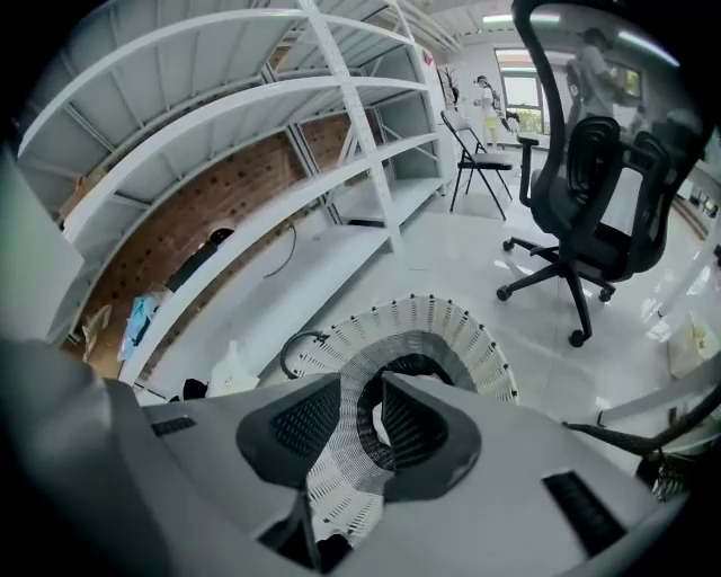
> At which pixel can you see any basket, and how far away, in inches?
(x=478, y=339), 10.0 in
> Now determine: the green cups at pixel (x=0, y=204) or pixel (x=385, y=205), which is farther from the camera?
I can't see the green cups here.
